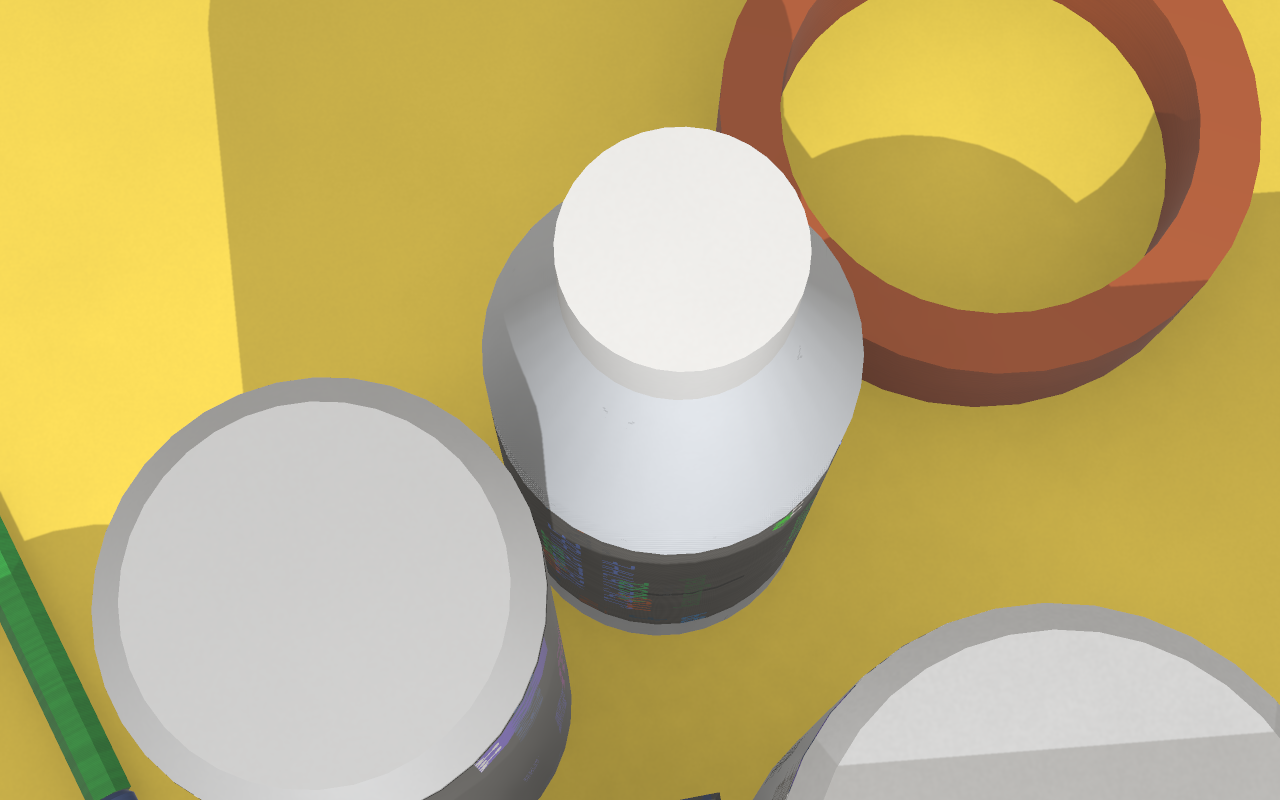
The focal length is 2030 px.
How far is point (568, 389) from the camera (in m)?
0.256
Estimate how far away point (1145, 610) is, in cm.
36.8
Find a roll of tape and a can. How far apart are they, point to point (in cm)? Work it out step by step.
Roll of tape: at (1097, 326), depth ≈ 35.6 cm
Can: at (332, 605), depth ≈ 23.2 cm
Gap across the image ≈ 12.1 cm
Depth gap = 35.6 − 23.2 = 12.4 cm
Total distance = √(gap across the image² + depth gap²) = √(12.1² + 12.4²) = 17.3 cm
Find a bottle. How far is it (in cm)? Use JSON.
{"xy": [671, 378], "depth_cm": 23.5}
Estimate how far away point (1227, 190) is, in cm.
36.3
